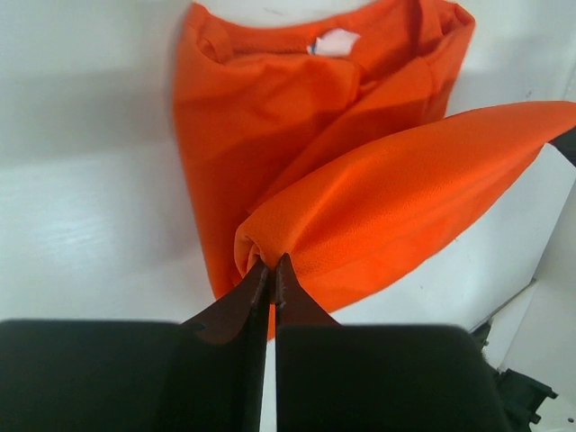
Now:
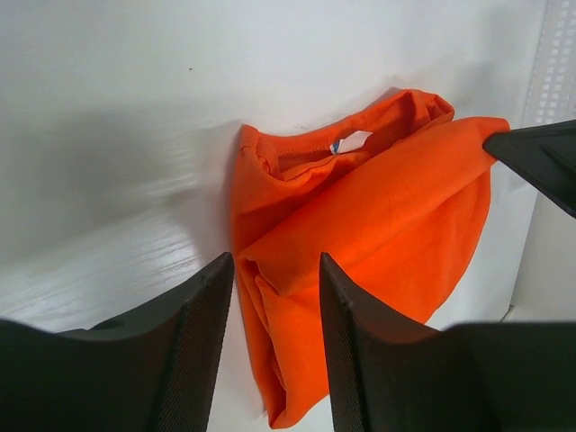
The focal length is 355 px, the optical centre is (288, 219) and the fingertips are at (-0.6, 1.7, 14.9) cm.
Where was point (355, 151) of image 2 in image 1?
[338, 58]
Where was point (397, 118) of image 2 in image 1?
[398, 25]
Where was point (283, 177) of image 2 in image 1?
[226, 63]
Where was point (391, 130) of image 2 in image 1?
[388, 39]
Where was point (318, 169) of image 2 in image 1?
[276, 62]
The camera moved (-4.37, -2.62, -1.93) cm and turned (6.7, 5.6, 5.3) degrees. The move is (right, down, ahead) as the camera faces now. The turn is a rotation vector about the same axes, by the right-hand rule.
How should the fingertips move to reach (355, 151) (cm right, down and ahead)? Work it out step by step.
Same point in image 1: (338, 58)
Lens distortion: small
Corrected for the turn = (338, 58) rotated by (-6.7, -5.6, -5.3) degrees = (289, 104)
Disparity in x = 289 - 355 = -66 px
Pixels from centre = 289 - 288 = 1 px
Depth = (focal length * move right - pixels from centre * move ahead) / disparity = (355 * (-4.37) - 1 * (-1.93)) / (-66) = (-1551.35 - (-1.93)) / (-66) = -1549.42 / (-66) = 23.5 cm
Right of the camera = (x - centre x) * depth / focal length = (355 - 288) * 23.5 / 355 = 4.4 cm
Down from the camera = (y - centre y) * depth / focal length = (151 - 219) * 23.5 / 355 = -4.5 cm
Offset = (right, down, depth) - fingertips = (4.4, -4.5, 23.5) - (-0.6, 1.7, 14.9) = (5.0, -6.2, 8.6) cm
Would closing now pinch that exact spot? no
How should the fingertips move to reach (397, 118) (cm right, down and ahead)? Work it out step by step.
Same point in image 1: (398, 25)
Lens distortion: small
Corrected for the turn = (398, 25) rotated by (-6.7, -5.6, -5.3) degrees = (341, 72)
Disparity in x = 341 - 397 = -56 px
Pixels from centre = 341 - 288 = 53 px
Depth = (focal length * move right - pixels from centre * move ahead) / disparity = (355 * (-4.37) - 53 * (-1.93)) / (-56) = (-1551.35 - (-102.29)) / (-56) = -1449.06 / (-56) = 25.9 cm
Right of the camera = (x - centre x) * depth / focal length = (397 - 288) * 25.9 / 355 = 8.0 cm
Down from the camera = (y - centre y) * depth / focal length = (118 - 219) * 25.9 / 355 = -7.4 cm
Offset = (right, down, depth) - fingertips = (8.0, -7.4, 25.9) - (-0.6, 1.7, 14.9) = (8.6, -9.1, 11.0) cm
Would closing now pinch that exact spot? no
